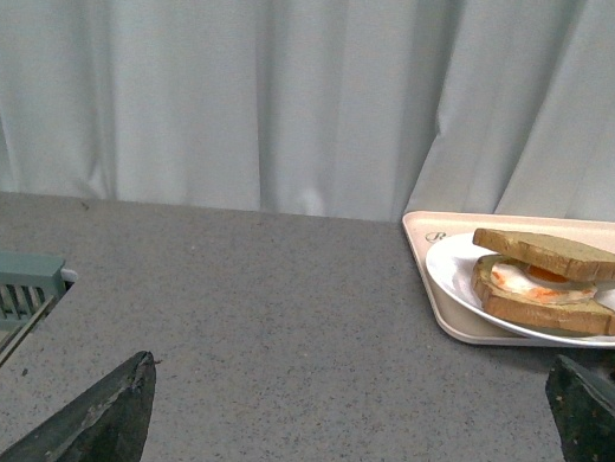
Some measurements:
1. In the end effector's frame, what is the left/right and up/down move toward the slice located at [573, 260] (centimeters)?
right: 24.0, then down: 13.3
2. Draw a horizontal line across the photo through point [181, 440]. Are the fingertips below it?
no
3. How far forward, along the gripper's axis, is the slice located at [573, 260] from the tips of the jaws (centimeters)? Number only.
30.7
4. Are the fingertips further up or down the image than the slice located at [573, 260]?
down
